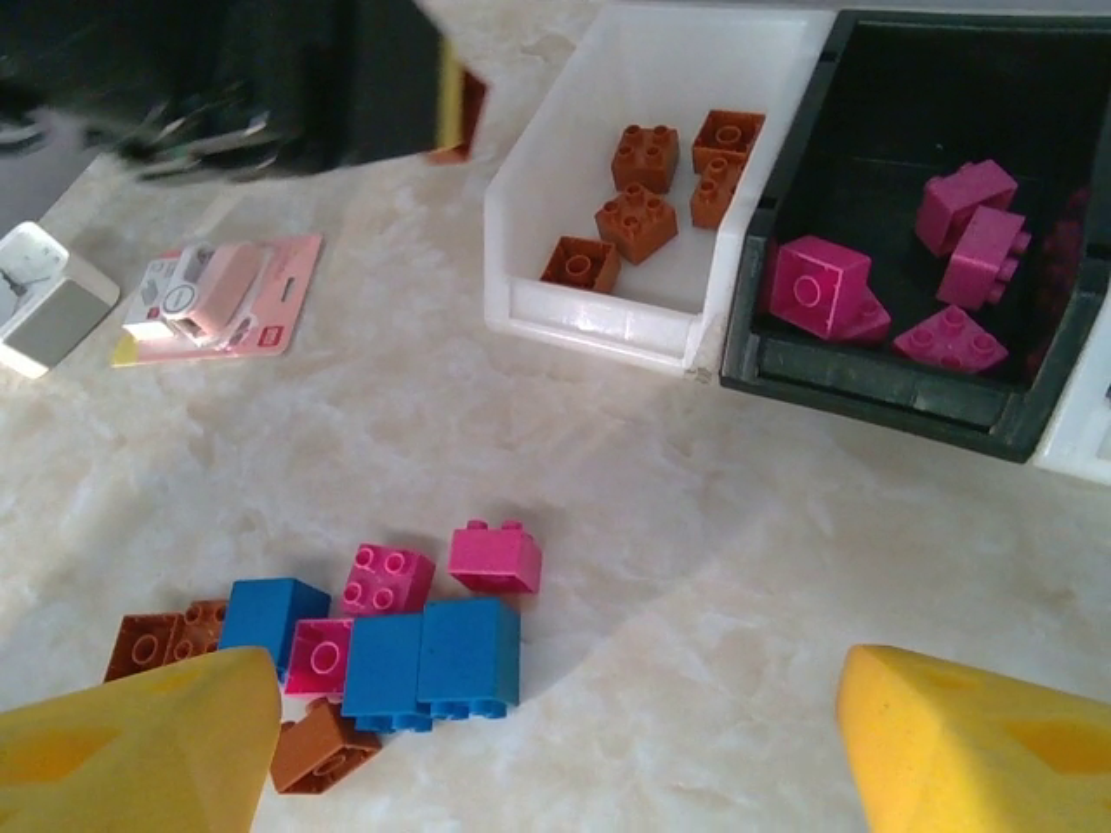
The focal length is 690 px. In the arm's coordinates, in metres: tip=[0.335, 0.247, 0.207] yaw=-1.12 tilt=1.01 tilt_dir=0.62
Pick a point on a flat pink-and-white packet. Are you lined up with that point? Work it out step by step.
Flat pink-and-white packet: pixel (219, 294)
Going straight down, the gripper lands at: (693, 774)
Offset right in the image ≈ -0.259 m
Offset up in the image ≈ 0.268 m
Image right, in the arm's axes = (cos(yaw), sin(yaw)) = (cos(-1.12), sin(-1.12)) = (0.436, -0.900)
Image up, in the arm's axes = (-sin(yaw), cos(yaw)) = (0.900, 0.436)
Move = offset right * image right + offset up * image up = -0.259 * (0.436, -0.900) + 0.268 * (0.900, 0.436) = (0.128, 0.350) m
Goal = tip + move = (0.335, 0.247) + (0.128, 0.350) = (0.463, 0.597) m
Length of the move = sqrt(0.128^2 + 0.350^2) = 0.373 m
Lined up (within 0.02 m)? 0.373 >= 0.02, so no
